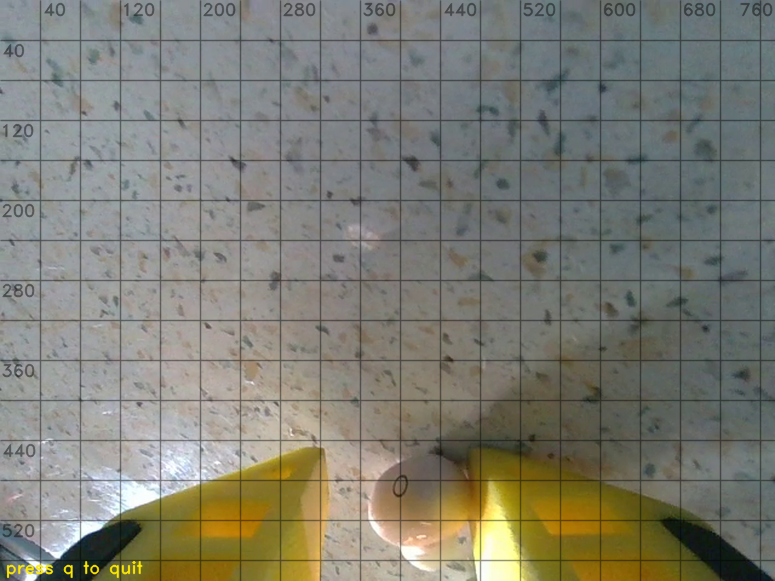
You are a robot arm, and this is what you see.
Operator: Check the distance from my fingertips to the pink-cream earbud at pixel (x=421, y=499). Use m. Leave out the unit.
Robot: 0.010
